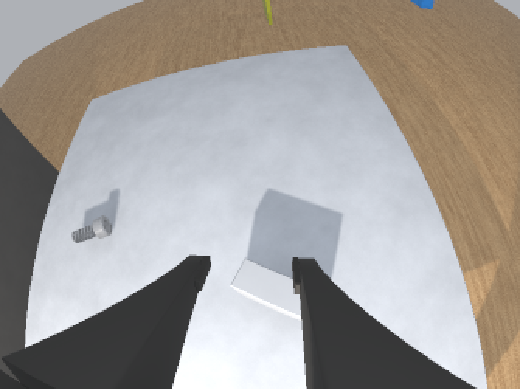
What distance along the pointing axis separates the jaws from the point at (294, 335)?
10.8 cm
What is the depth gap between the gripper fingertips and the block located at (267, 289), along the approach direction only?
11.1 cm
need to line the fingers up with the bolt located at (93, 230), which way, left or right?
left
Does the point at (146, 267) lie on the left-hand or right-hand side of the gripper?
left
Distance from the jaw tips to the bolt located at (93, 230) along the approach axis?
19.5 cm
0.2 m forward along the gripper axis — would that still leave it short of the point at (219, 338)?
no
